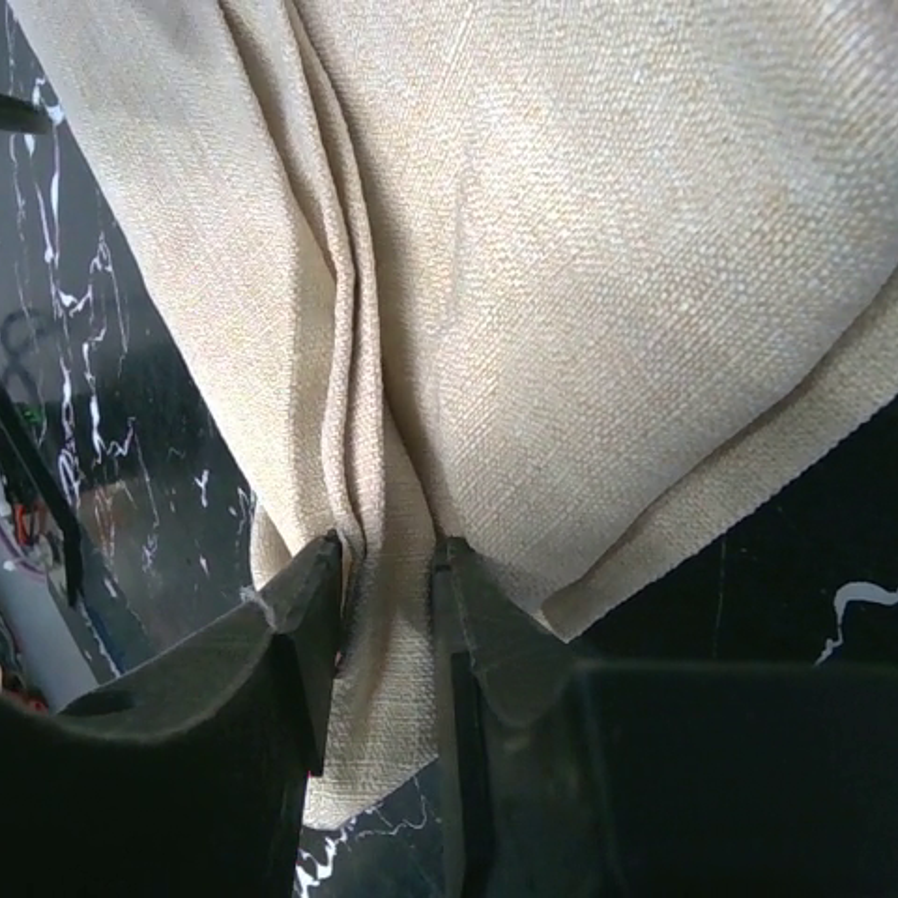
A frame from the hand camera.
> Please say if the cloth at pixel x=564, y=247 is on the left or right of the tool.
right
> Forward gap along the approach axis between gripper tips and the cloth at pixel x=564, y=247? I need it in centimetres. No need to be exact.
1
